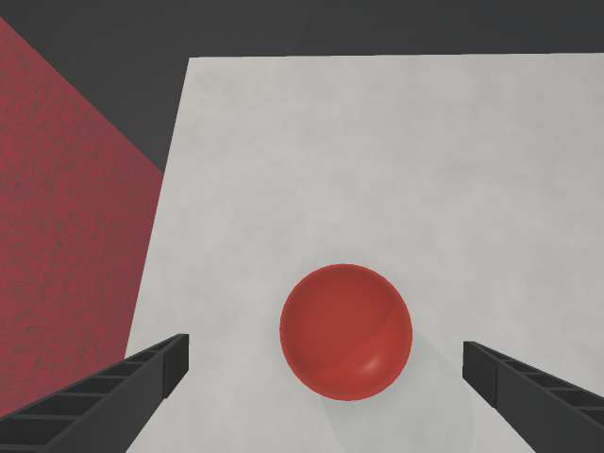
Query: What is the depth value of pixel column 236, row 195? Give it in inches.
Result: roughly 19 inches
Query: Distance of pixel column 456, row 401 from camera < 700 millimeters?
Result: yep
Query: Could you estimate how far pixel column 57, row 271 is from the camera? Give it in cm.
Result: roughly 64 centimeters
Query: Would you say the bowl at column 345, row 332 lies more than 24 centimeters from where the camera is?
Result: yep
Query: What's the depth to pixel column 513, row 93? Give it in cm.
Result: roughly 47 centimeters
